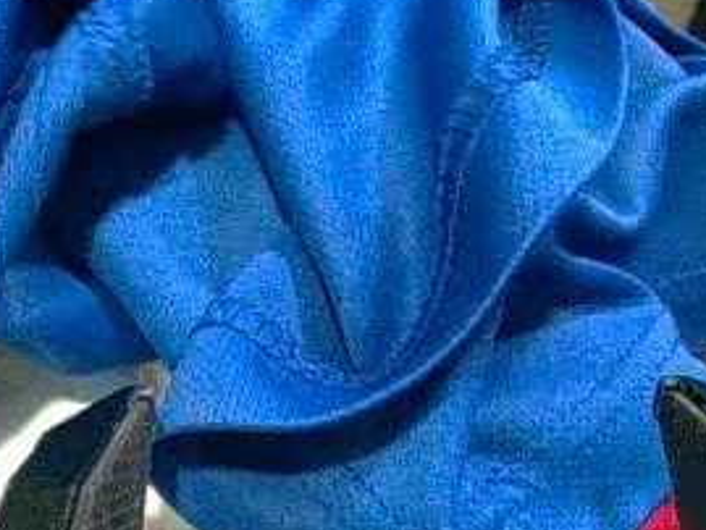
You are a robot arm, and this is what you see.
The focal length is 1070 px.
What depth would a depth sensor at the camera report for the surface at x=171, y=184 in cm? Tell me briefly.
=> Depth: 13.5 centimeters.
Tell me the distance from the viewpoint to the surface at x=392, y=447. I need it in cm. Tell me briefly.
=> Roughly 12.5 centimeters.
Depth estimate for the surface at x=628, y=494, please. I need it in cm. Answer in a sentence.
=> That's 14.5 centimeters.
